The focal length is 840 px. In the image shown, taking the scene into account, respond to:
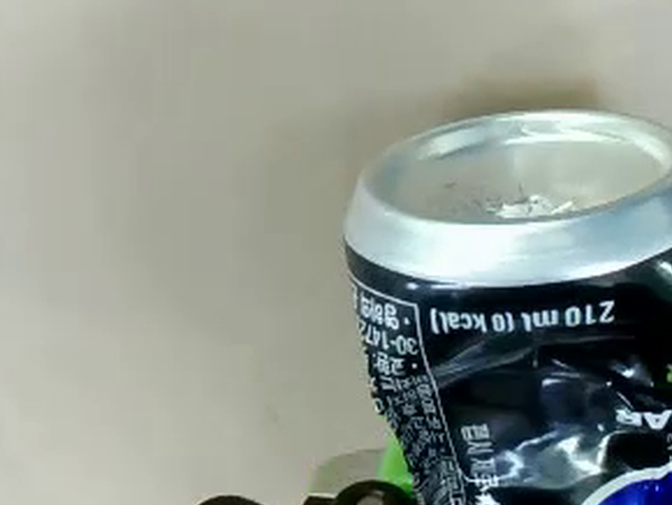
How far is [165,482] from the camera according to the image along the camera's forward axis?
0.159m

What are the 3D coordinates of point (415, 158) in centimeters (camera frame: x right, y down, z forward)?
(1.1, -1.3, 11.9)

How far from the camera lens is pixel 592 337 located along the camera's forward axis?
0.096 m

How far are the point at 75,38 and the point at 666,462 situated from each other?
10.8cm

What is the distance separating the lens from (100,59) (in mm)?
130

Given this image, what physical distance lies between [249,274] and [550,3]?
68mm

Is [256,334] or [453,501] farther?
[256,334]

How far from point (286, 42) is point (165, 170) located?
0.029 m

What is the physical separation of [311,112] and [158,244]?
0.034 metres

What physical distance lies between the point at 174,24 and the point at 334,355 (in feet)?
0.208

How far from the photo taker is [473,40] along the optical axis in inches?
5.14

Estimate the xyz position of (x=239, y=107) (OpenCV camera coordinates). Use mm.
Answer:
(-16, -23, 134)

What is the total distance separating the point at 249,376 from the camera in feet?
0.496

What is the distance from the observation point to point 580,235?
94 mm

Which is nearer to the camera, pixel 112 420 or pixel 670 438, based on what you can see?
pixel 670 438

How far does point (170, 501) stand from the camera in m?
0.160

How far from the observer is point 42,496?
159mm

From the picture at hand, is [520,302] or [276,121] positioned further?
[276,121]

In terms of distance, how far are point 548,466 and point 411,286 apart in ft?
0.097

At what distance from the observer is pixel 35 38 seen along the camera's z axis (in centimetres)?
12.8

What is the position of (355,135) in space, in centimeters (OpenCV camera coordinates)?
(0.3, -1.9, 13.6)
